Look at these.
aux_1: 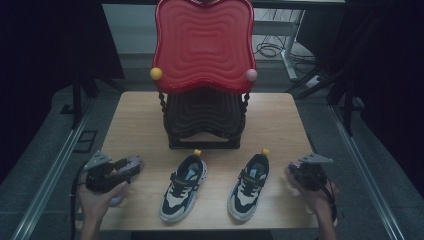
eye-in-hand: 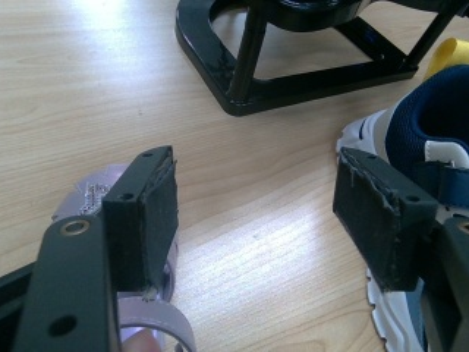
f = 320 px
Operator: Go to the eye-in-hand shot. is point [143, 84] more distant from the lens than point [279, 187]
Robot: yes
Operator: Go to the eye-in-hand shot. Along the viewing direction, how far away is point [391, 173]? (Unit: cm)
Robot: 8.9
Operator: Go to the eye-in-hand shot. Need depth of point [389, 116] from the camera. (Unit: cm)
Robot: 22.9
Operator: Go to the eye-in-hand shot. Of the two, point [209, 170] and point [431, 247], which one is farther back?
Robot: point [209, 170]
